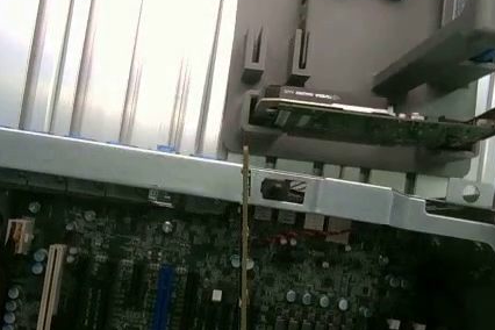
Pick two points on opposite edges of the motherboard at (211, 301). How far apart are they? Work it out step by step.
Real size ≈ 31.5 cm
Edge pixels: (3, 316), (415, 287)
Size in the image = √((415 − 3)² + (316 − 287)²) = 413 px
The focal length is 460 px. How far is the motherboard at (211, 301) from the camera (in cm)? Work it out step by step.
Distance from the camera = focal length × real size ÷ size in the image = 460 × 31.5 ÷ 413 = 35.1 cm
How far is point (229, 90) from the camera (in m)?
0.364
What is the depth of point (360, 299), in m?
0.357
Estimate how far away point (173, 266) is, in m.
0.347
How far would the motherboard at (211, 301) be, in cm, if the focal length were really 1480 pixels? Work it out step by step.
Distance from the camera = focal length × real size ÷ size in the image = 1480 × 31.5 ÷ 413 = 112.9 cm
